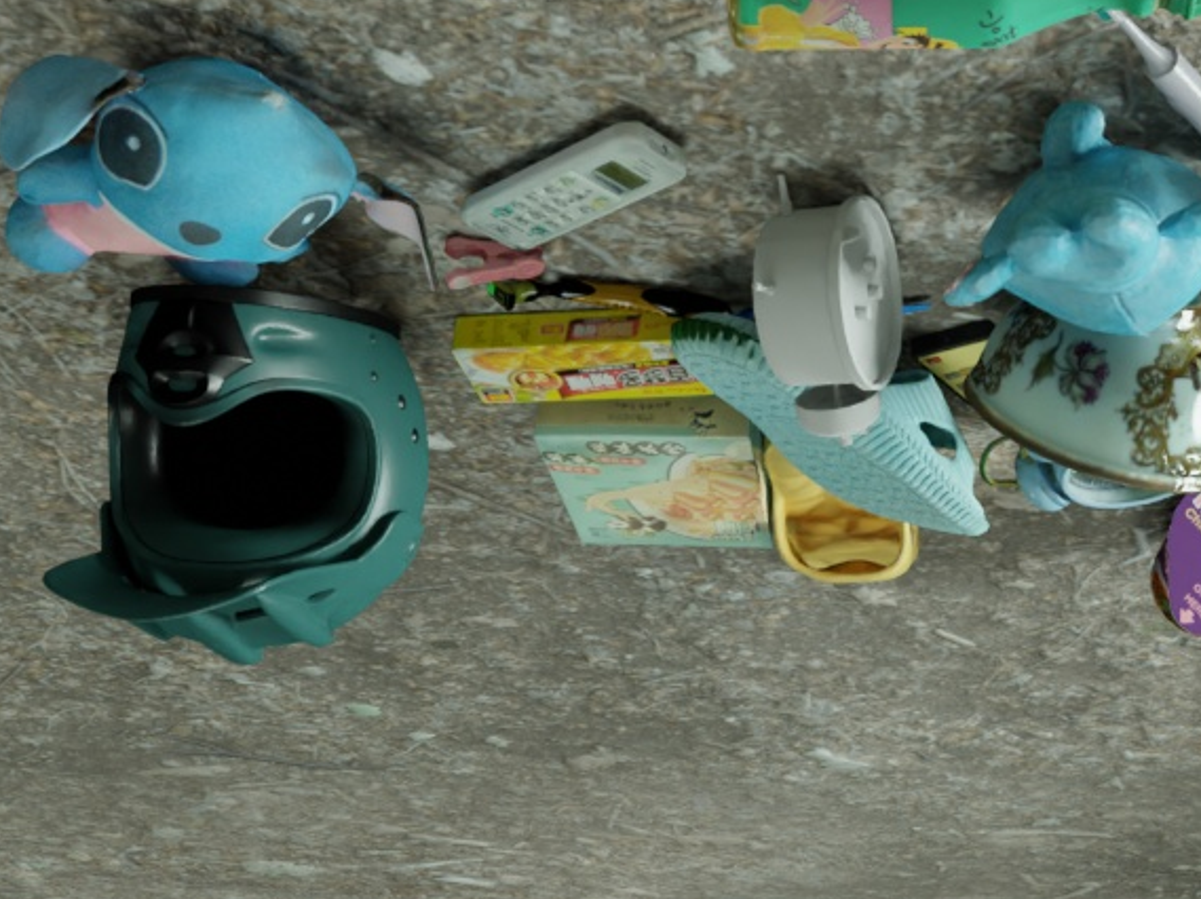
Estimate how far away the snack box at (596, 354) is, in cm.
120.6
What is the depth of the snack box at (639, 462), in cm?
133.7
